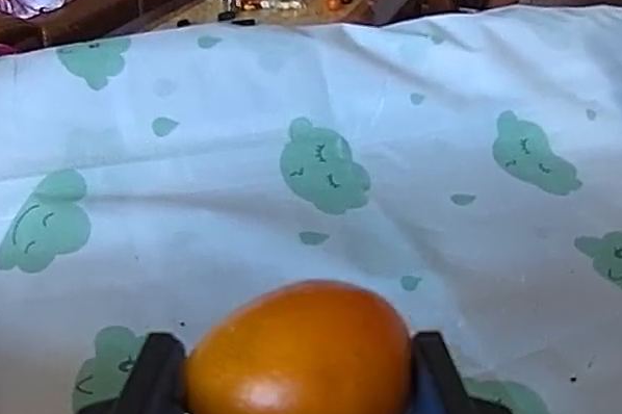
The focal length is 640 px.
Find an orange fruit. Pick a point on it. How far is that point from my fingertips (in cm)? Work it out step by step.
Where the fingertips would meet: at (292, 354), depth ≈ 13.1 cm
Orange fruit: at (302, 380), depth ≈ 9.5 cm
Forward = object depth - fingertip depth = 9.5 - 13.1 = -3.6 cm
Right of the fingertips ≈ 0.2 cm
Down from the fingertips ≈ -0.5 cm
Distance = √(forward² + right² + down²) = √((-3.6)² + 0.2² + (-0.5)²) = 3.6 cm
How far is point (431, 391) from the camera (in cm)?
9.8
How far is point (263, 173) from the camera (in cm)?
33.0
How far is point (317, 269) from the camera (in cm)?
26.2
